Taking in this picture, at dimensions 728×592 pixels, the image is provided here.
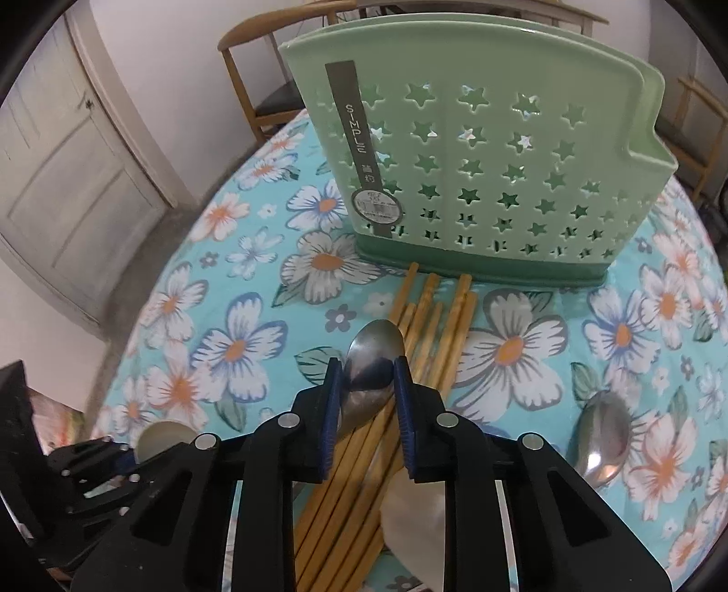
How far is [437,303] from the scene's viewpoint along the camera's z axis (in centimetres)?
15.1

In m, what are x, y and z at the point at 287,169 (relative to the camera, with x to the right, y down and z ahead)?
(-0.084, -0.129, 0.248)

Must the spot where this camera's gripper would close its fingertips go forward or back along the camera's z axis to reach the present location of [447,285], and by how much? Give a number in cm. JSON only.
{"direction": "forward", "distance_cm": 2.7}

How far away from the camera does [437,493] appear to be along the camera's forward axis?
0.094 metres

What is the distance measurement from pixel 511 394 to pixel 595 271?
0.096 m

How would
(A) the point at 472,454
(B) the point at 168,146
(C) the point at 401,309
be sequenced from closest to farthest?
(A) the point at 472,454
(C) the point at 401,309
(B) the point at 168,146

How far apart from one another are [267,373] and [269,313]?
39 mm

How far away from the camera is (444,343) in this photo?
0.453 feet

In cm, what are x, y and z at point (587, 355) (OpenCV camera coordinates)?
(11.8, 3.1, 11.8)

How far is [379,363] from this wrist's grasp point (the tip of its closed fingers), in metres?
0.012

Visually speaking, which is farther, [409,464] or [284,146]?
[284,146]

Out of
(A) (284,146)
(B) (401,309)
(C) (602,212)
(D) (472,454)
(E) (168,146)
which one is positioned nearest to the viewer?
(D) (472,454)

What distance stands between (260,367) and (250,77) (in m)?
1.805

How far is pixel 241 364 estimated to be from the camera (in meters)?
0.155

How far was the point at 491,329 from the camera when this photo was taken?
137 millimetres

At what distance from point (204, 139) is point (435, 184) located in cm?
152.8

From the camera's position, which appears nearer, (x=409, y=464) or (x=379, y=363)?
(x=409, y=464)

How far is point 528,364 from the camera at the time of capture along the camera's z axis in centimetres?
12.3

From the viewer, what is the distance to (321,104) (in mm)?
94

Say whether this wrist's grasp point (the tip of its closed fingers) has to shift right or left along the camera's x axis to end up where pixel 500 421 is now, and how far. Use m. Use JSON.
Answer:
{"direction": "right", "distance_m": 0.059}

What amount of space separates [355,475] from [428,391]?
2.34 inches

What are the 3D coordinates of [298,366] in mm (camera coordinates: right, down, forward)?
(-40, 37, 147)

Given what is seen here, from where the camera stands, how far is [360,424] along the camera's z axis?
12.3 cm

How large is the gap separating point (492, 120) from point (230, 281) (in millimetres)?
190

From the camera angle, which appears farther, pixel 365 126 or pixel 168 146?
pixel 168 146

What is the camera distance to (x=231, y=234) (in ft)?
0.694

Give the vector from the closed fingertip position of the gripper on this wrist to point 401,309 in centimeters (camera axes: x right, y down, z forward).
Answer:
(1.5, -3.1, 2.4)
